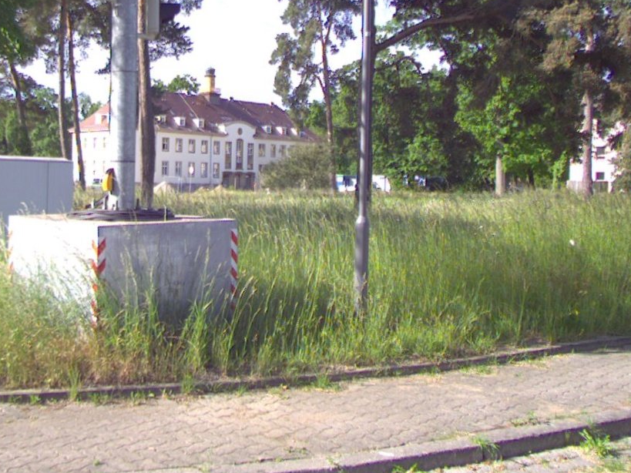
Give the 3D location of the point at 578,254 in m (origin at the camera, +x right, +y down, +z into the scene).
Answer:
(2.89, 0.18, 9.34)

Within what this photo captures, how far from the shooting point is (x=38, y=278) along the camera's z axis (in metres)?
5.57

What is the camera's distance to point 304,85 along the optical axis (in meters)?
71.9

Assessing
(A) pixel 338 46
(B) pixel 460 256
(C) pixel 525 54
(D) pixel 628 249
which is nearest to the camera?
(B) pixel 460 256

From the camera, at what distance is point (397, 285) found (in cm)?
752

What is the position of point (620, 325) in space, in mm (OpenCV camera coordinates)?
(2851, 797, 8072)

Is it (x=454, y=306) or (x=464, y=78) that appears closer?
(x=454, y=306)

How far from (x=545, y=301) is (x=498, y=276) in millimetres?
481

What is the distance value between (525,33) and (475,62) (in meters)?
4.18

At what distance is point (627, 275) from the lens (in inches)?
357

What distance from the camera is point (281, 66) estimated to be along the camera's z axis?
6978 cm

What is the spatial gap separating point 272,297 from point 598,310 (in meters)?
3.30

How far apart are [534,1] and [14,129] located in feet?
146

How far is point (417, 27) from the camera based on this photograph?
794 inches

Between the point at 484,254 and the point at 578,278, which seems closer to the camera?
the point at 484,254

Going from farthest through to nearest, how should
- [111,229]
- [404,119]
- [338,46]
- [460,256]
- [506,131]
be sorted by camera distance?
1. [338,46]
2. [506,131]
3. [404,119]
4. [460,256]
5. [111,229]

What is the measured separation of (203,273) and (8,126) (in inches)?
2053

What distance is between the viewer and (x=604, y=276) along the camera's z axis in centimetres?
878

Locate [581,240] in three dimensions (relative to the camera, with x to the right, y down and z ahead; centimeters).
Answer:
(312, 3, 997)

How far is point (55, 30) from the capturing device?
4617cm

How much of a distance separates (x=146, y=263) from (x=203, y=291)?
0.57 metres

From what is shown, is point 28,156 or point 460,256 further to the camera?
point 460,256

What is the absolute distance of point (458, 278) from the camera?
27.3 feet
